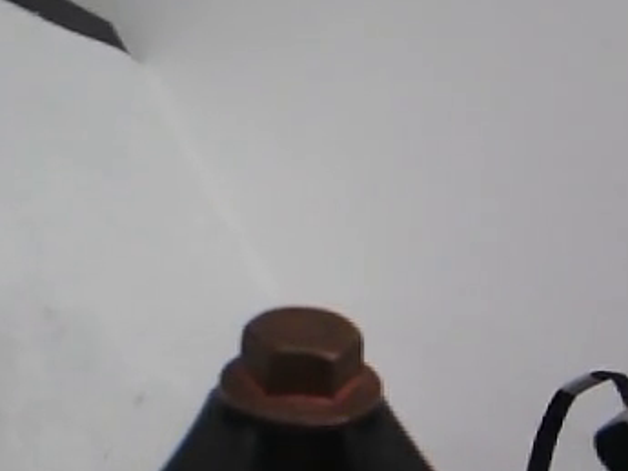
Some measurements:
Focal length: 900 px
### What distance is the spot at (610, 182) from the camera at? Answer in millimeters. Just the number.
706

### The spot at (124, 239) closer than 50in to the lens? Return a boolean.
True

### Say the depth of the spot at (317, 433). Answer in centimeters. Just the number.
10.5

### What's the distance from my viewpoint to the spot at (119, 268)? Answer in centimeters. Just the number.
58.4

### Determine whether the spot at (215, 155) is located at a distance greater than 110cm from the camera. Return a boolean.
False

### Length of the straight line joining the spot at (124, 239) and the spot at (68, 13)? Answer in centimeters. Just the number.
29.1

